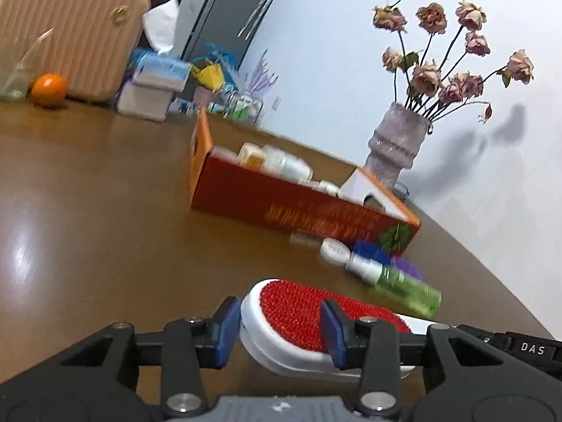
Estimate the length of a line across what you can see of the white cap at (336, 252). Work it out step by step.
Physical size: about 3.9 cm
Edge pixels: (321, 245), (349, 259)
Size in the image = sqrt((349 - 321)^2 + (259 - 245)^2) = 31 px
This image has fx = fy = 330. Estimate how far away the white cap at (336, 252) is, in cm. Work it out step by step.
Distance from the camera = focal length * physical size / size in the image = 330 * 3.9 / 31 = 41.5 cm
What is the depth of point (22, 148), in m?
0.300
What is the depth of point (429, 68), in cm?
59.3
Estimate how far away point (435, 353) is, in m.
0.082
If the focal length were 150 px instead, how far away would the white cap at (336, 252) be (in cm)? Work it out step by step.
Distance from the camera = focal length * physical size / size in the image = 150 * 3.9 / 31 = 18.9 cm
